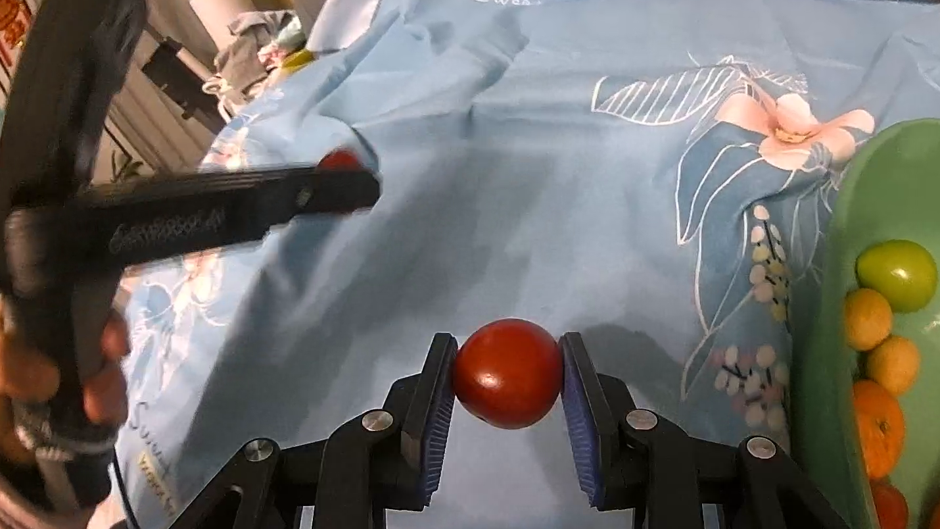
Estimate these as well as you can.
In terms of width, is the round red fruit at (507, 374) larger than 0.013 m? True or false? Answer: true
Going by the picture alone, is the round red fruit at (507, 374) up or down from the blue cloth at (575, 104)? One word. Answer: down
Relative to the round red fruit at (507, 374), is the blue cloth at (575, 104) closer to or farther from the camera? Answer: farther
